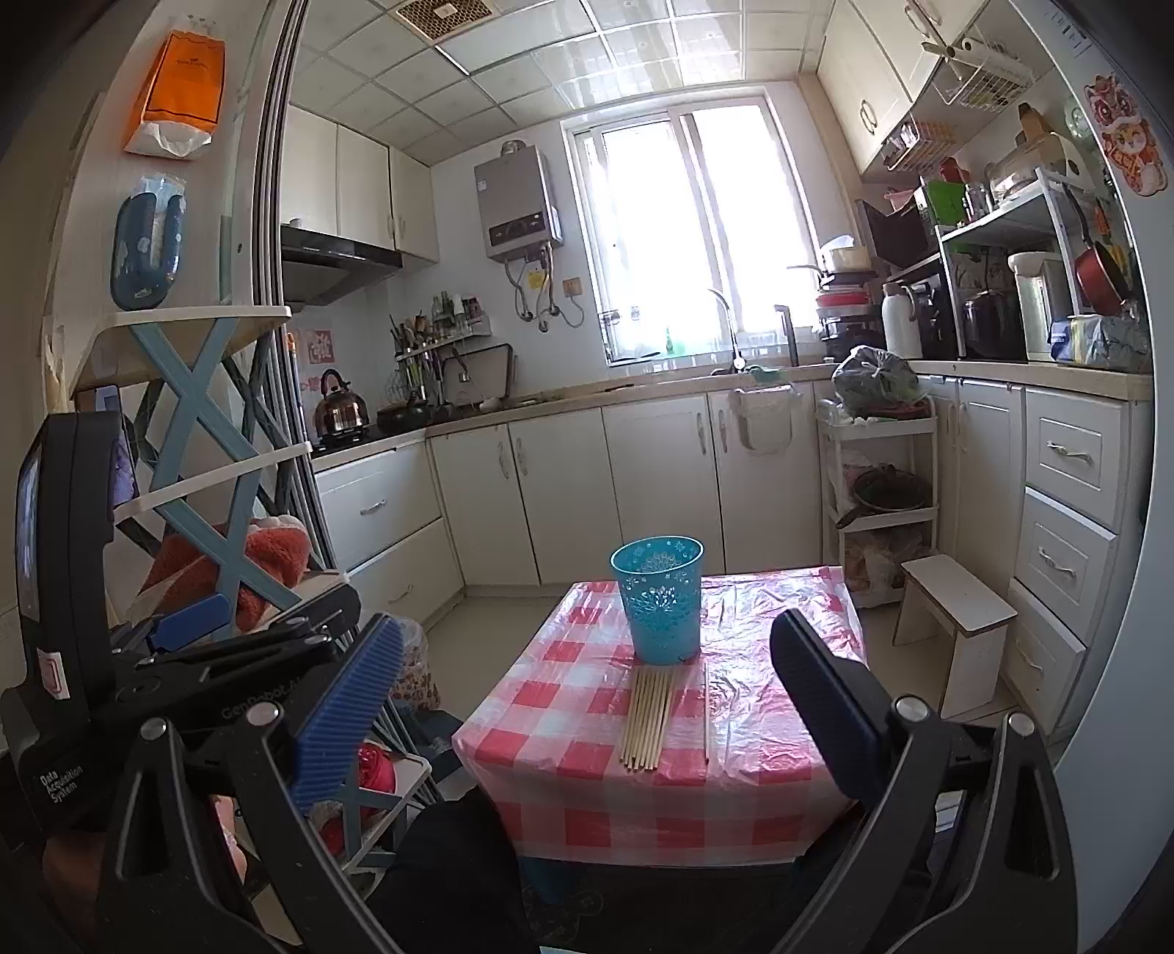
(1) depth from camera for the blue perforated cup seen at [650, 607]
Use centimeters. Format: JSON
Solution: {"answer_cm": 59.0}
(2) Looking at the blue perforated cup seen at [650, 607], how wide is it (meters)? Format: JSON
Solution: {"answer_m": 0.108}
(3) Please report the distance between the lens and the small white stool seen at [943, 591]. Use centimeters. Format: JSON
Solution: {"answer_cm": 81.8}
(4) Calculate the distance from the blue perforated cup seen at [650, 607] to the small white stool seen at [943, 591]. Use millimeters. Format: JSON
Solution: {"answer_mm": 814}
